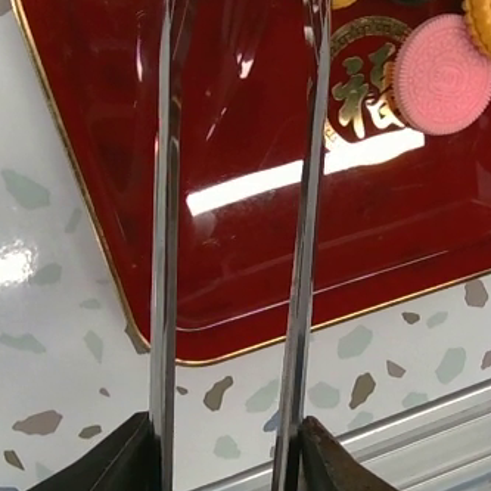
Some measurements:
(1) Would the pink cookie be cut away before the middle if you cropped the photo bit by bit from its left side?
Solution: no
(2) In the camera's view, shifting the gripper which way, right or left, would narrow the sideways gap to the pink cookie?
Solution: right
